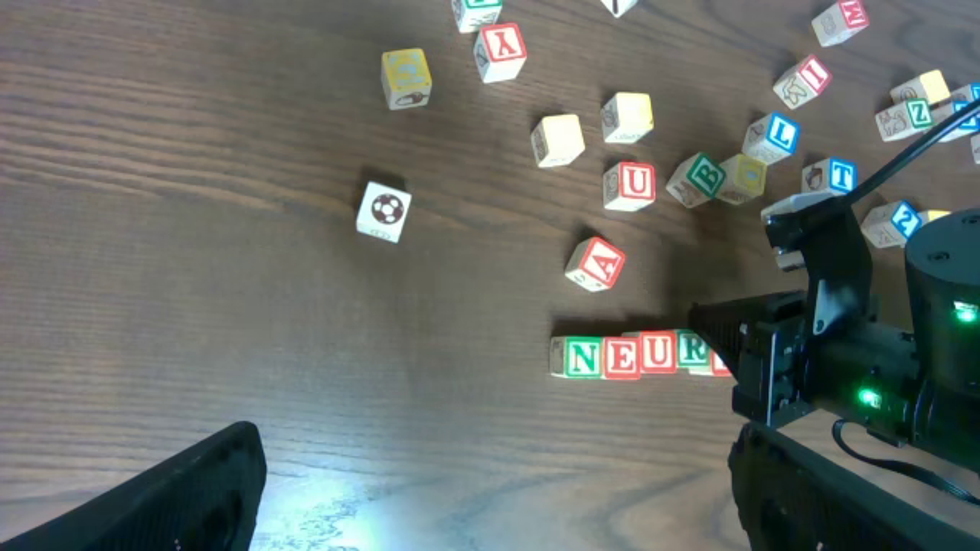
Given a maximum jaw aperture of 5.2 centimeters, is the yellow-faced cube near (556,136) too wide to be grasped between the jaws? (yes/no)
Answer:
No.
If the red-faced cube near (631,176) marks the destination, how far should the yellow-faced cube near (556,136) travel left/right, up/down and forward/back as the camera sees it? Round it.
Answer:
6 centimeters to the right / 3 centimeters down / 1 centimeter forward.
